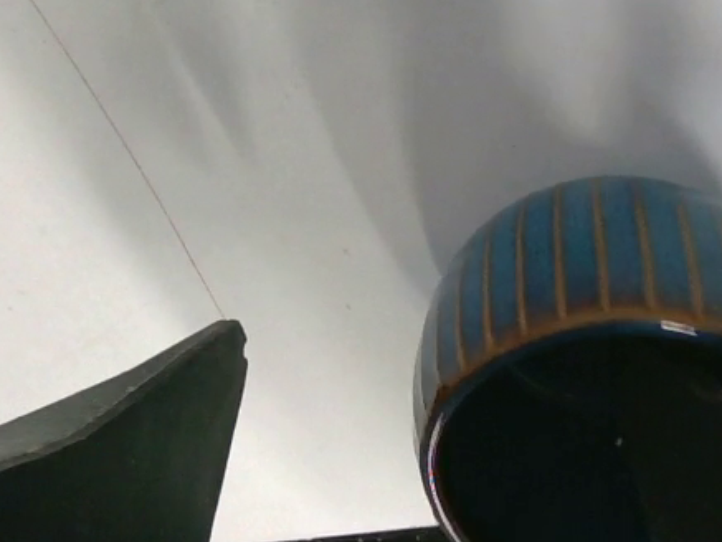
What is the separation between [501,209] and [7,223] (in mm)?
149

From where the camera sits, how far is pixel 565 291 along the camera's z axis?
105mm

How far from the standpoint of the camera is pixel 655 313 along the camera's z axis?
9.6cm

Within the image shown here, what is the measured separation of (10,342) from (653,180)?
21.4cm

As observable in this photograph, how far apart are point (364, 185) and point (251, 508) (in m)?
0.145

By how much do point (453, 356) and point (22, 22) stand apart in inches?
5.37

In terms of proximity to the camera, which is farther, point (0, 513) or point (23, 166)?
point (23, 166)

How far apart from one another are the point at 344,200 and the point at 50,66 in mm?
82

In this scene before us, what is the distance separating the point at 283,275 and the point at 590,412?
91 mm

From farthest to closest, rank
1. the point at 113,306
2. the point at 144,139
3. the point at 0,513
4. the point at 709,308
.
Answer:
the point at 113,306 > the point at 144,139 > the point at 709,308 > the point at 0,513

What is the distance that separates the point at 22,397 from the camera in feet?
0.817

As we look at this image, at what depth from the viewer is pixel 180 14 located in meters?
0.154

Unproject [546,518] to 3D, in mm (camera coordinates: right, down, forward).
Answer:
(41, 55, 139)

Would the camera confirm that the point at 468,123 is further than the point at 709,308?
Yes

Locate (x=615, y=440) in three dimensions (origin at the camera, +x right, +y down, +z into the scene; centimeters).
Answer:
(6.2, 4.2, 15.3)

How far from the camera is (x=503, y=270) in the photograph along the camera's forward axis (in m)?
0.118

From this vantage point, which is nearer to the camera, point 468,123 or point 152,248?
point 468,123

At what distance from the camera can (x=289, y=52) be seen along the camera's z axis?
151 millimetres

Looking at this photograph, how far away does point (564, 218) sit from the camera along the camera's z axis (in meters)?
0.118

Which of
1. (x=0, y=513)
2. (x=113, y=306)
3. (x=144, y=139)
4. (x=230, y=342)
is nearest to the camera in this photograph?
(x=0, y=513)

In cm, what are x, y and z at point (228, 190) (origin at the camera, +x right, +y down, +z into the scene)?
(-3.5, -2.1, 17.6)

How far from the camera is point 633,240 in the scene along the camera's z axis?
4.21 inches

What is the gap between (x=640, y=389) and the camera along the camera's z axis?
4.90 inches
